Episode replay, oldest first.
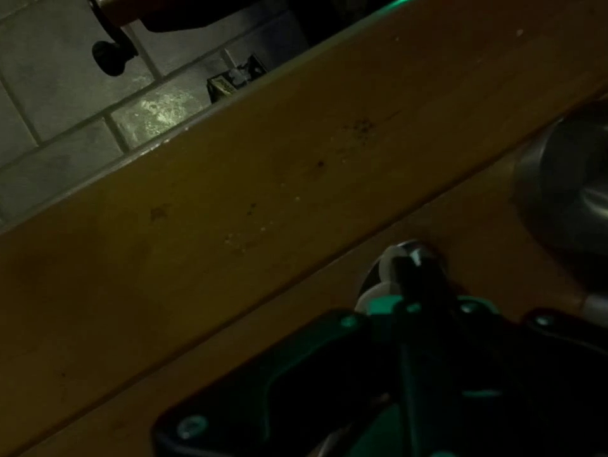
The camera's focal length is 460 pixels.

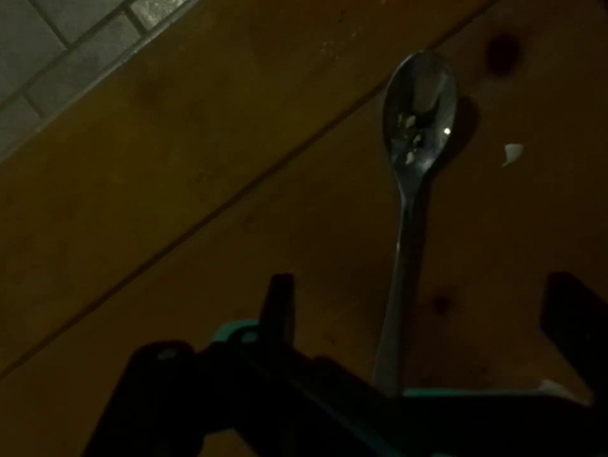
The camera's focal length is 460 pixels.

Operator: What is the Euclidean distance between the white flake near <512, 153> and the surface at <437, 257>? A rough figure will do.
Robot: ~0.06 m
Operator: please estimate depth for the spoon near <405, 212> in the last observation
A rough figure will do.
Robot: ~0.22 m
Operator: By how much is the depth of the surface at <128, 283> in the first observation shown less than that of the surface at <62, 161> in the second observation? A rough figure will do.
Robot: 0.03 m
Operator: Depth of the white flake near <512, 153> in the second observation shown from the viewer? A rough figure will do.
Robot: ~0.22 m
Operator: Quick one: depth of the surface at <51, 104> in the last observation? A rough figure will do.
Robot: ~1.11 m
